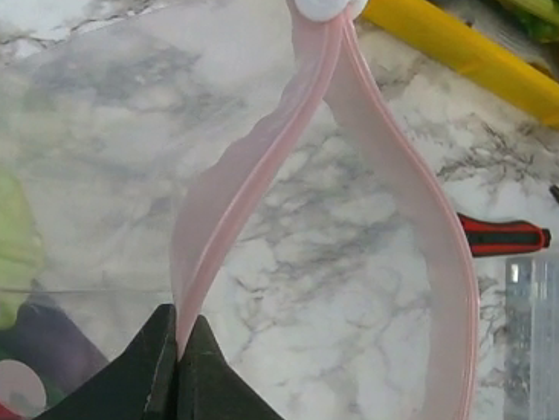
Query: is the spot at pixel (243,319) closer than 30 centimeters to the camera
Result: Nope
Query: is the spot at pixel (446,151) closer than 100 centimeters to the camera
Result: Yep
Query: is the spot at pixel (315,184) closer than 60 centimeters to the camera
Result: Yep
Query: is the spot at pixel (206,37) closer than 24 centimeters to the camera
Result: Nope
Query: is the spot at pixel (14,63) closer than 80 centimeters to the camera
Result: Yep
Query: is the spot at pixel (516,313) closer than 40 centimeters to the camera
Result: Nope
